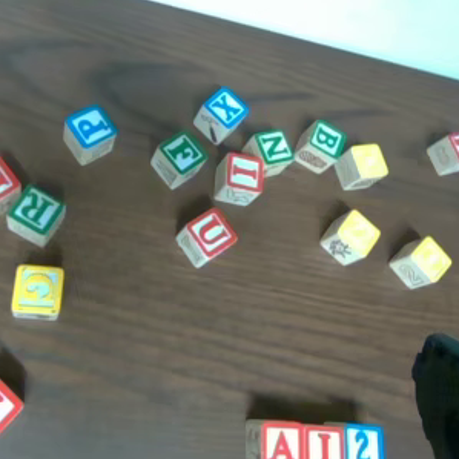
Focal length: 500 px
Vertical direction of the blue-lettered block at column 221, row 115 from the yellow cube at column 37, row 297 in the frame: up
For the blue-lettered block at column 221, row 115 to get to the yellow block at column 358, row 231, it must be dragged across the image to the right.
compared to the yellow cube at column 37, row 297, the yellow block at column 358, row 231 is more to the right in this shot.
Vertical direction of the yellow block at column 358, row 231 from the blue-lettered block at column 221, row 115 in the frame: down
